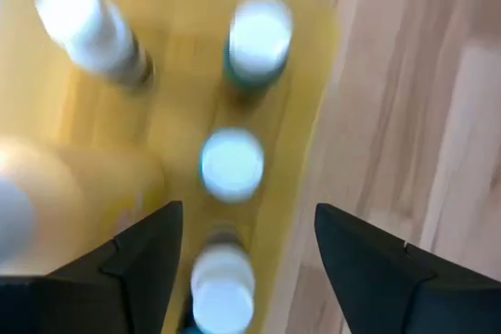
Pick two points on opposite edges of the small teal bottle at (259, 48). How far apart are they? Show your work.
True span ≈ 2.7 cm
Endpoints: (228, 42), (288, 54)
Apparent span = sqrt((288 - 228)^2 + (54 - 42)^2) = 61 px
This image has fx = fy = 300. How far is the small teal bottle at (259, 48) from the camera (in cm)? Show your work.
Depth = focal length * true span / apparent span = 300 * 2.7 / 61 = 13.3 cm
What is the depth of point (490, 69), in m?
0.226
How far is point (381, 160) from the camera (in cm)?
22.8
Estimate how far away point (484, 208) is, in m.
0.229
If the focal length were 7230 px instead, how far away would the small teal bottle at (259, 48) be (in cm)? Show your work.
Depth = focal length * true span / apparent span = 7230 * 2.7 / 61 = 320.0 cm
